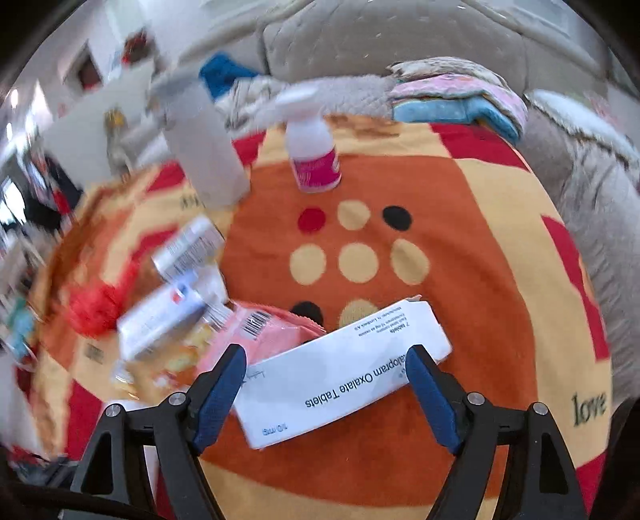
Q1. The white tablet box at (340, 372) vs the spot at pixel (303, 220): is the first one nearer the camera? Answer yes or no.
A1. Yes

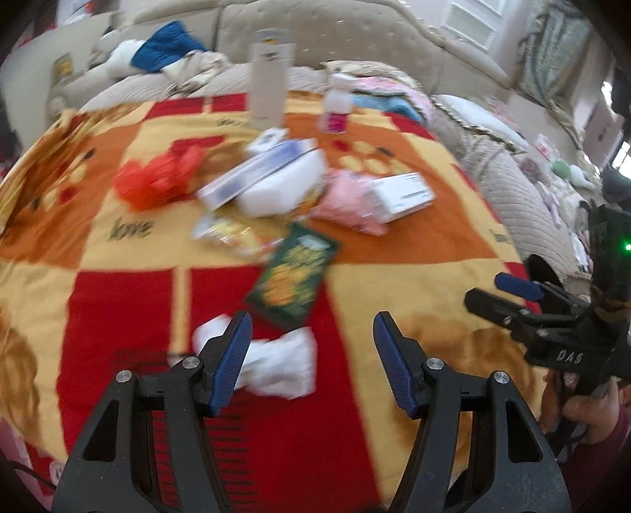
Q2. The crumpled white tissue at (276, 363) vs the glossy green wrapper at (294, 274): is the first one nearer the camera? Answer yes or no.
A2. Yes

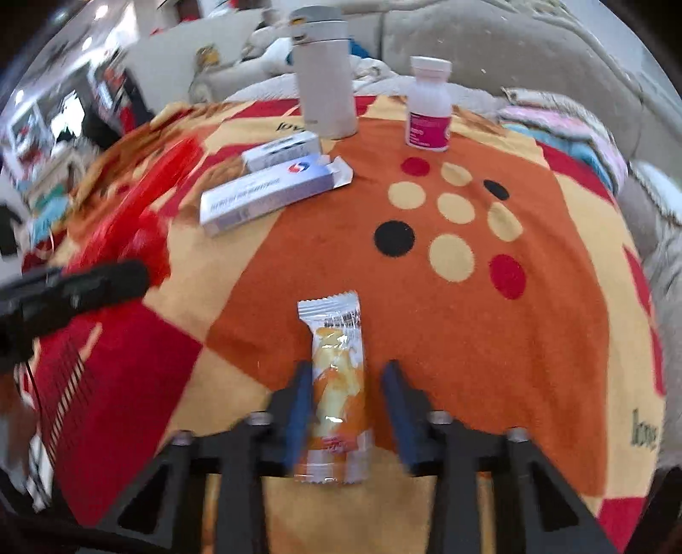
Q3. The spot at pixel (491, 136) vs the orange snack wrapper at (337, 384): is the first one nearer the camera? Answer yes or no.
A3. No

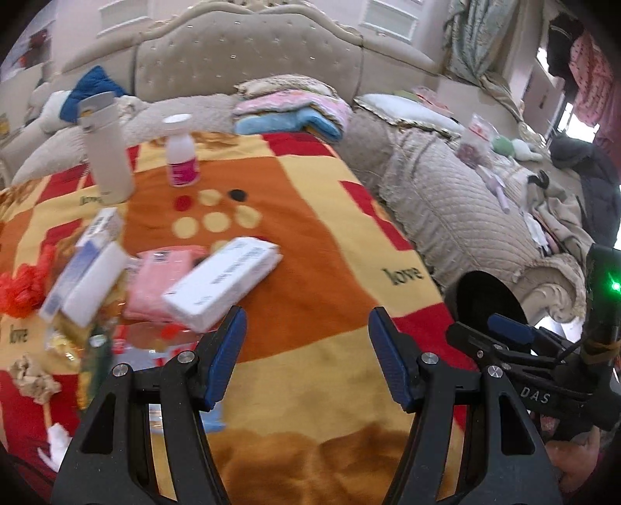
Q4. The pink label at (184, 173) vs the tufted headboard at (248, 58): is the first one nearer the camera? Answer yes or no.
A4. Yes

